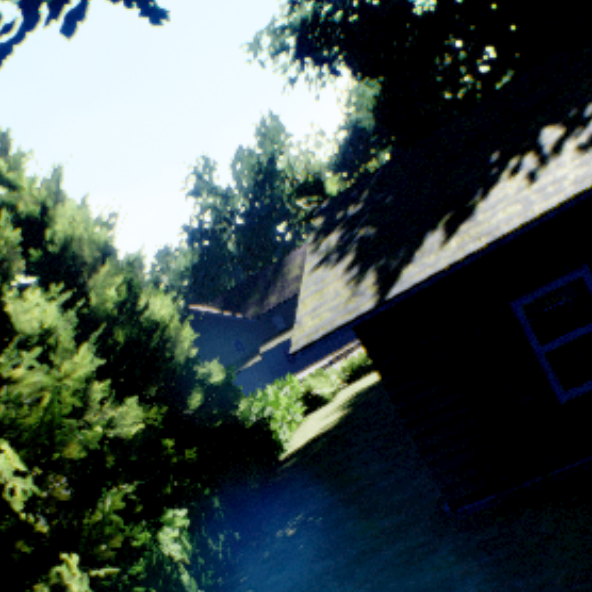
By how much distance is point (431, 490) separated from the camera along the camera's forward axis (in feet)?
40.7

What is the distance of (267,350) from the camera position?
6793 cm

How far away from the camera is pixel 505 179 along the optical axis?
10121 millimetres

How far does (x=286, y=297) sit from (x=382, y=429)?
53.1 m

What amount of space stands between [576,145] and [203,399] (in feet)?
47.7

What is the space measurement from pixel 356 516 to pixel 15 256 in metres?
9.90

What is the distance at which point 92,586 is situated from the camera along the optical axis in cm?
995

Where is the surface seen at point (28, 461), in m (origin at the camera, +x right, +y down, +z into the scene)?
(-4.11, 2.52, 9.89)

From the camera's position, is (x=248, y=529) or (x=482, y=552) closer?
(x=482, y=552)

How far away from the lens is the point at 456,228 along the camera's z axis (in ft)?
31.6

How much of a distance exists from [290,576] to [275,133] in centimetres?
7676

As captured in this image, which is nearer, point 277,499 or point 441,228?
point 441,228

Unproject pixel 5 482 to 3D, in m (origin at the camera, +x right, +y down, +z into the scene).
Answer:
(-3.90, 2.48, 8.56)

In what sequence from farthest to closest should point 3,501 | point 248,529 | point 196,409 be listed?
1. point 196,409
2. point 248,529
3. point 3,501

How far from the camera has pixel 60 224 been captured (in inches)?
765

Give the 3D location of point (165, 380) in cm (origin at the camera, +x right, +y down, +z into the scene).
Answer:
(-398, 260, 2032)

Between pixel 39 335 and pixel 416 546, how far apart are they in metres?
9.54

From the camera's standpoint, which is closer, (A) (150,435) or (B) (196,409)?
(A) (150,435)

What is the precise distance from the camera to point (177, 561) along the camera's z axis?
12.5 metres

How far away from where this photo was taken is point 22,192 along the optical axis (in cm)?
2048

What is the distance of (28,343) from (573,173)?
36.1ft

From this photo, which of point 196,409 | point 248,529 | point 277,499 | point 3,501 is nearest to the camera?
point 3,501

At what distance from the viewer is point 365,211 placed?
514 inches
